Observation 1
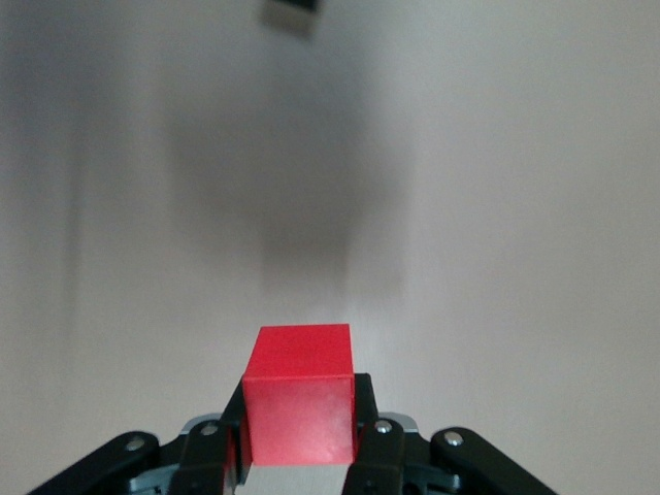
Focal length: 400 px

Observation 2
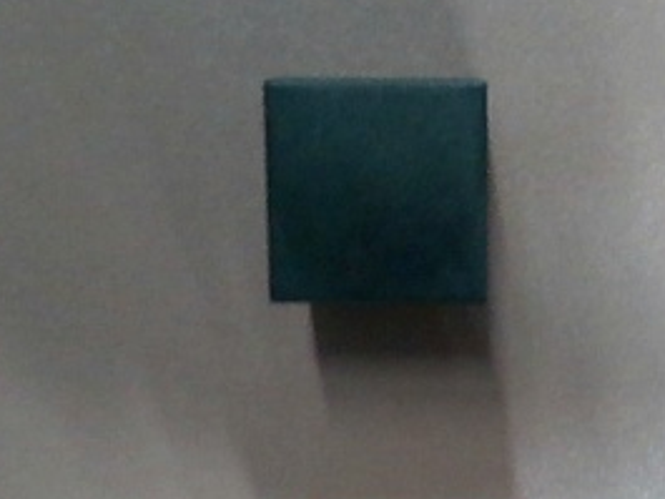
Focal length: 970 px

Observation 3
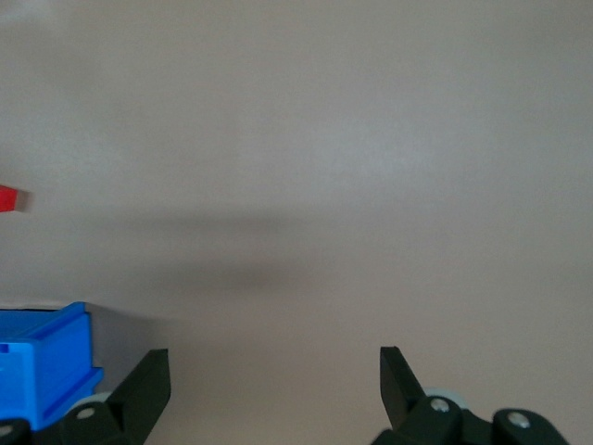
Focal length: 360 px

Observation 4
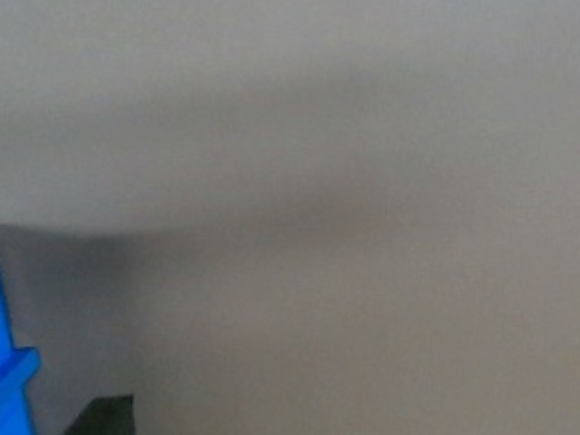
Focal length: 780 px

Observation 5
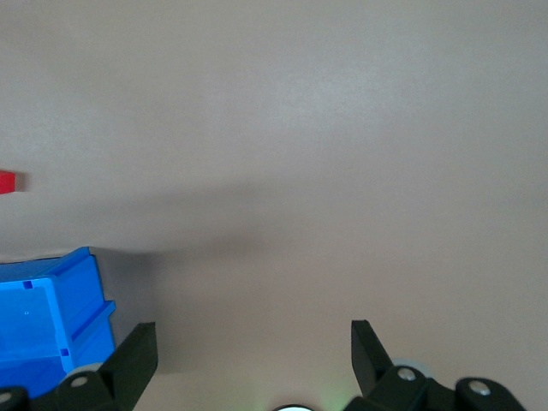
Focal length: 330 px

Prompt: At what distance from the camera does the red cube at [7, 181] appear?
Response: I'd estimate 58.7 cm.

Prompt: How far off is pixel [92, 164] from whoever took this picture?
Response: Roughly 59.6 cm from the viewpoint.

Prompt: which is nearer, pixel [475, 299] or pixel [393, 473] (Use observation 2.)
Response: Pixel [475, 299] is the nearer one.

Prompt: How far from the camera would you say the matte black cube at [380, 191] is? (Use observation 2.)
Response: Approximately 15.2 cm.

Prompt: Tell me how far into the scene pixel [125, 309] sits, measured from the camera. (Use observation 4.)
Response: Around 68.7 cm.

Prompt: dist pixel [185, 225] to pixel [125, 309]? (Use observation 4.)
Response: It comes to 9.2 cm.

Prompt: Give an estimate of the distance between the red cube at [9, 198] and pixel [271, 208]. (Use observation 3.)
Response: Estimated: 41.6 cm.

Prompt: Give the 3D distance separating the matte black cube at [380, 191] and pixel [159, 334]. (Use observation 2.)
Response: That's roughly 6.5 cm.

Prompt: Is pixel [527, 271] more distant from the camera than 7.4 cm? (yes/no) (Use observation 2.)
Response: yes

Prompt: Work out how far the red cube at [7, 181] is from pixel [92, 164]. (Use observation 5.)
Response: Around 15.3 cm.

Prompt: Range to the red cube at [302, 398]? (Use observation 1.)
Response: 12.7 cm.

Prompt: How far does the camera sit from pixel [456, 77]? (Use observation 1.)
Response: Pixel [456, 77] sits about 24.0 cm away.

